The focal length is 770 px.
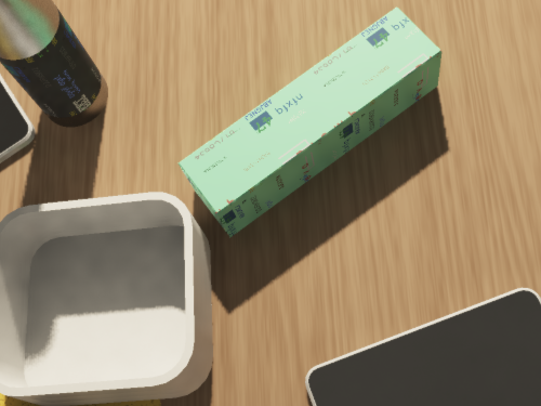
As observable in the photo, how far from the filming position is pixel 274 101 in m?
0.49

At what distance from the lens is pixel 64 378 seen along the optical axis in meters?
0.48

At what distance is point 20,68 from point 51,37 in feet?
0.10

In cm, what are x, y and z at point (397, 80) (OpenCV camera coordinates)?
(7.9, -7.6, 47.9)

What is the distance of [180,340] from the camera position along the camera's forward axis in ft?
1.57

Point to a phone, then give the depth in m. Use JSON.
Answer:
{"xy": [443, 385], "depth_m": 0.442}

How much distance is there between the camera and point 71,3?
0.59 m

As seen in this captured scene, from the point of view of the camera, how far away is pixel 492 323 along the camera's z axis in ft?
1.48

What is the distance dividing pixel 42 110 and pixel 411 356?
0.32m

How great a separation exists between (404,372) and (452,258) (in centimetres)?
8.0

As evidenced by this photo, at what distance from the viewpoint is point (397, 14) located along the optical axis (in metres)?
0.50

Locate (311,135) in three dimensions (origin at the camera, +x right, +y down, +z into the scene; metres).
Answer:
(0.025, -0.041, 0.473)

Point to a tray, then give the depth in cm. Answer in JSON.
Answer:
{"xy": [99, 302], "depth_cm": 49.7}

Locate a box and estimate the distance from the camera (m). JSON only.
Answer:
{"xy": [313, 120], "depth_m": 0.477}

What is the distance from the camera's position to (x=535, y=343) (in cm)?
44.4

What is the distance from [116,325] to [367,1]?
0.29 m

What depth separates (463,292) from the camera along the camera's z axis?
1.538 ft
